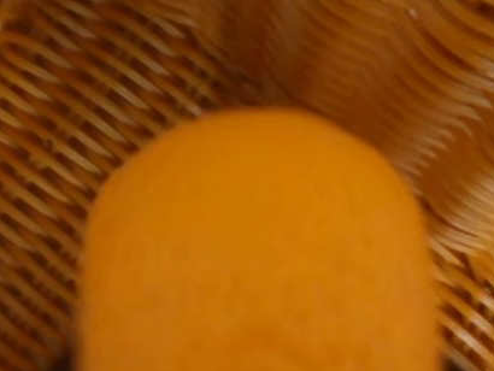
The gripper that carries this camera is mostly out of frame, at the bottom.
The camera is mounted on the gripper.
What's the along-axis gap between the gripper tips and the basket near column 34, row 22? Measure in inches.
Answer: The basket near column 34, row 22 is 3.9 inches ahead.
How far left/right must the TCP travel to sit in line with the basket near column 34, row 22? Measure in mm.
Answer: 54 millimeters left to line up with the basket near column 34, row 22.
